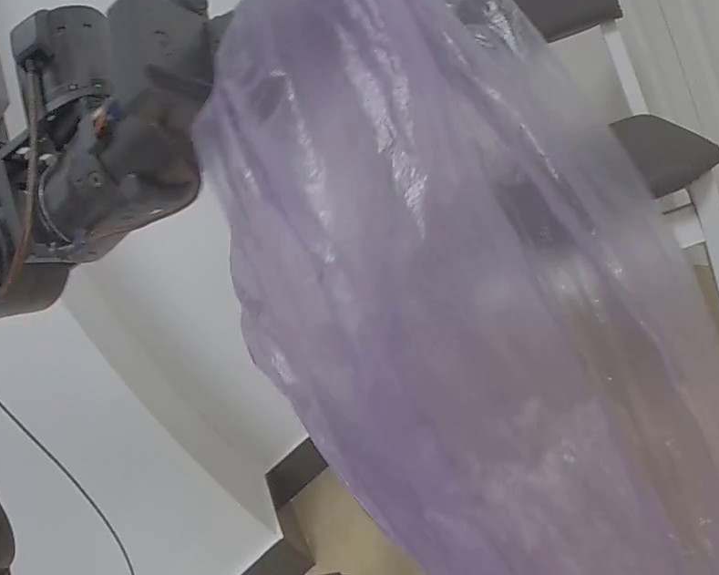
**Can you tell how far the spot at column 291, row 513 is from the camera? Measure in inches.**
Estimated at 41.6 inches.

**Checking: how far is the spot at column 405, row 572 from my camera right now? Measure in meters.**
Approximately 0.709 meters.

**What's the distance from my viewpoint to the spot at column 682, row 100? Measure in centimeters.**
It's roughly 72.7 centimeters from the lens.

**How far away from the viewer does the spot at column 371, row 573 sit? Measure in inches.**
It's about 29.9 inches away.

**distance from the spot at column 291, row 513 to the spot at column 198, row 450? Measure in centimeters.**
Somewhere around 29.9 centimeters.

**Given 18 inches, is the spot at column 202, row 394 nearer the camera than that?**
no

